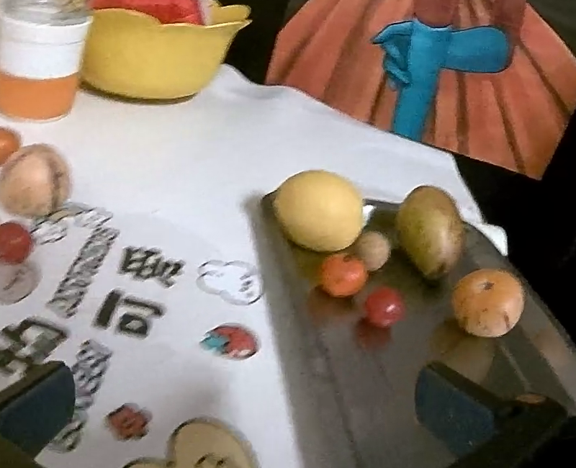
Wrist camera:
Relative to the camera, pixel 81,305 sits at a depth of 10 inches.
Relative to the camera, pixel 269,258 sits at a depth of 14 inches.
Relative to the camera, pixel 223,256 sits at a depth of 14 inches.
